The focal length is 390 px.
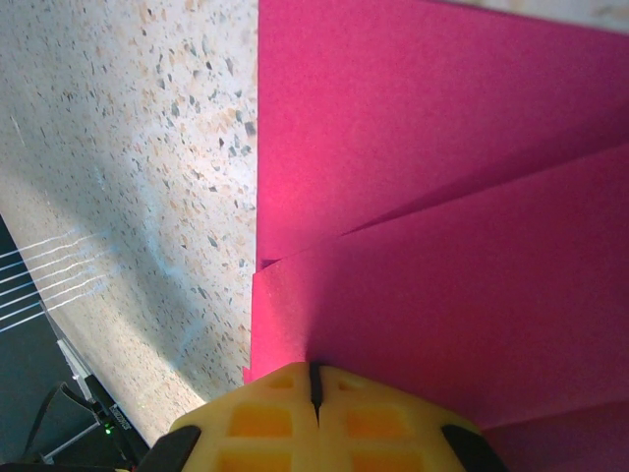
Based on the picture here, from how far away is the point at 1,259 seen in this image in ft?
1.707

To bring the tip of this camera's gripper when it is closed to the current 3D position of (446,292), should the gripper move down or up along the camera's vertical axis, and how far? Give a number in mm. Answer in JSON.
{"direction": "up", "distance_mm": 26}

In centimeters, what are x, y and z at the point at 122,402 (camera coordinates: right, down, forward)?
(-19.5, 16.4, 38.5)

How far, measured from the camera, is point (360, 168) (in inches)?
2.49

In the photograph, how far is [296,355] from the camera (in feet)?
0.316

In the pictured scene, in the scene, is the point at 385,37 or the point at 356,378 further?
the point at 356,378

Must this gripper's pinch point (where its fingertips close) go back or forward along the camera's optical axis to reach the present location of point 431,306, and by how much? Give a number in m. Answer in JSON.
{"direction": "back", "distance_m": 0.028}

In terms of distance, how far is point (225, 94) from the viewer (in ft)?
0.253

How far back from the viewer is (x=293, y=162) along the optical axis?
2.82 inches

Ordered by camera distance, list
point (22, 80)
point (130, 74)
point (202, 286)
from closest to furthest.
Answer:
point (130, 74) → point (202, 286) → point (22, 80)

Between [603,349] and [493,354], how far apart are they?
0.015m

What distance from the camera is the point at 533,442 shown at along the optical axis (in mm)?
63

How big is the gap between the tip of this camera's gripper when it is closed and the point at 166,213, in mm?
71

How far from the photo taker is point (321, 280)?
0.079 metres

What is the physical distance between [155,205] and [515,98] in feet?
0.359

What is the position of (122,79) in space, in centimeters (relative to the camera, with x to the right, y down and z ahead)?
(-5.4, -4.5, 10.6)

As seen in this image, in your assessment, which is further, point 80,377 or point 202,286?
point 80,377

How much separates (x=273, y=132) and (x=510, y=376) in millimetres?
58

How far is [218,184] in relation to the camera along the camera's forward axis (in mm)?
92

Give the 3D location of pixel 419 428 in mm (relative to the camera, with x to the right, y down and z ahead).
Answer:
(16, 30, 61)

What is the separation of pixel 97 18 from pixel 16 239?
1.667 feet

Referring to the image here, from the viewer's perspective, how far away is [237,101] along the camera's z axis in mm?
76

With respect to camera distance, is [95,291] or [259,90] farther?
[95,291]

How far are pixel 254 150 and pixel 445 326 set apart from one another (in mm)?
49

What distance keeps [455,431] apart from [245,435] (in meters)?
0.035

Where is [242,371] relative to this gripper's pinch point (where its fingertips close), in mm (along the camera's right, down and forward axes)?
(-26, 9, 35)

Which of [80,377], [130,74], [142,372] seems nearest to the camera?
[130,74]
